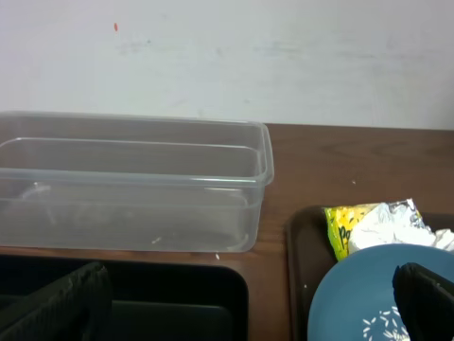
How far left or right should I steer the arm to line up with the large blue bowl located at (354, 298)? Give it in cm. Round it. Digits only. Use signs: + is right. 9
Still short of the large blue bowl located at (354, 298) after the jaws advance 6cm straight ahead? yep
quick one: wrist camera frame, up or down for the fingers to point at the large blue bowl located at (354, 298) down
